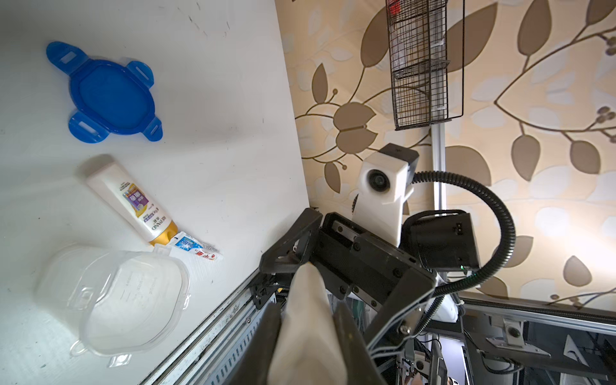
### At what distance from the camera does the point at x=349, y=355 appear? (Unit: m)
It's roughly 0.07 m from the lens.

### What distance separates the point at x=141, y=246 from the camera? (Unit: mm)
Somewhere near 303 mm.

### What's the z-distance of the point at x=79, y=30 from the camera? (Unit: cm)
Its depth is about 25 cm.

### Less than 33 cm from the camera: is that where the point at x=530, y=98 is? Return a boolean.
false

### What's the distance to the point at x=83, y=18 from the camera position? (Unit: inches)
10 in from the camera.

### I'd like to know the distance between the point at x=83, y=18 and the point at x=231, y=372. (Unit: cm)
I get 57 cm.

